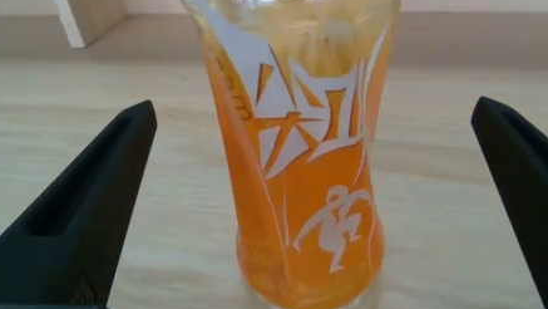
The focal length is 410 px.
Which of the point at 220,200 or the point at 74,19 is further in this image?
the point at 74,19

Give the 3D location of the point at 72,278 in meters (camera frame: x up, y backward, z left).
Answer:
(-0.022, -0.075, 0.036)

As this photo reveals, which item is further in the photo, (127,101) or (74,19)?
(74,19)

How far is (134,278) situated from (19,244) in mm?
170

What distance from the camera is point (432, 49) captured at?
396 mm

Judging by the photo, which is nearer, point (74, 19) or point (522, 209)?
point (522, 209)

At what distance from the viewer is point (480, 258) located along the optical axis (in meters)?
0.221

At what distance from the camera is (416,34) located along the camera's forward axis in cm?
42.1

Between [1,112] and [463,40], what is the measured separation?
45.3cm

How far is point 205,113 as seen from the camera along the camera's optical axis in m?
0.349

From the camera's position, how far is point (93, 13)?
1.625 ft

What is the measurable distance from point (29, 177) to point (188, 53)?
20.3 cm

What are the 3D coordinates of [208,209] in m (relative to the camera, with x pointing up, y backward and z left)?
(-0.035, -0.267, 0.042)

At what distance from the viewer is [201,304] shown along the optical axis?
21.8 cm

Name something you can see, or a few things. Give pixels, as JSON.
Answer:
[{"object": "bottle", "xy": [302, 142]}]

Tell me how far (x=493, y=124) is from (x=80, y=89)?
394 millimetres

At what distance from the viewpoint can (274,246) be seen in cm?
16.5

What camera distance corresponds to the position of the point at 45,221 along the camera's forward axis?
3.22 inches
